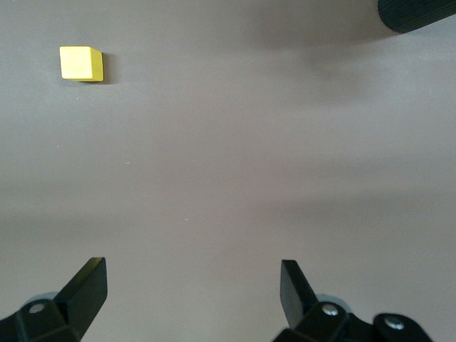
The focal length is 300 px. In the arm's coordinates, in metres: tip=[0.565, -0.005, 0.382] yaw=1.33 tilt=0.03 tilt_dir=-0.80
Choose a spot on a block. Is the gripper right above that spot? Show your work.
Block: at (81, 63)
Going straight down, the gripper lands at: (211, 162)
Offset right in the picture ≈ -0.202 m
Offset up in the picture ≈ 0.169 m
Picture right, in the arm's axes = (cos(yaw), sin(yaw)) = (cos(1.33), sin(1.33)) = (0.238, 0.971)
Picture up, in the arm's axes = (-sin(yaw), cos(yaw)) = (-0.971, 0.238)
Move = offset right × picture right + offset up × picture up = -0.202 × (0.238, 0.971) + 0.169 × (-0.971, 0.238) = (-0.212, -0.156) m
Target = tip + move = (0.565, -0.005) + (-0.212, -0.156) = (0.353, -0.161) m
Distance to move = √((-0.212)² + (-0.156)²) = 0.263 m
Lined up (within 0.02 m)? 0.263 ≥ 0.02, so no
